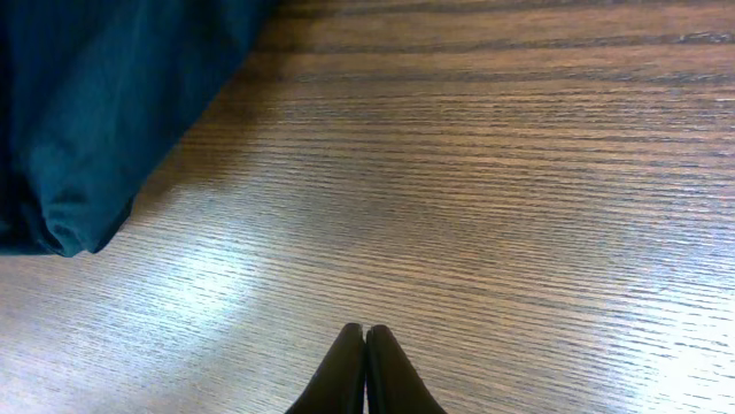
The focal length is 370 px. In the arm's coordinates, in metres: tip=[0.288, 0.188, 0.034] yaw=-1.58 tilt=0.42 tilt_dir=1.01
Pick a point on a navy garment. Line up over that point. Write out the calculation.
Navy garment: pixel (118, 67)
Going straight down, the gripper lands at: (409, 275)
Error right in the image: about -0.092 m
Error up in the image: about 0.072 m
Image right, in the arm's axes = (cos(yaw), sin(yaw)) = (cos(-1.58), sin(-1.58)) = (-0.009, -1.000)
Image up, in the arm's axes = (-sin(yaw), cos(yaw)) = (1.000, -0.009)
Move = error right * image right + error up * image up = -0.092 * (-0.009, -1.000) + 0.072 * (1.000, -0.009) = (0.073, 0.091) m
New position = tip + move = (0.288, 0.188) + (0.073, 0.091) = (0.361, 0.279) m
Distance to move = sqrt(0.073^2 + 0.091^2) = 0.117 m
Lined up before the move (within 0.02 m)? 0.117 >= 0.02, so no
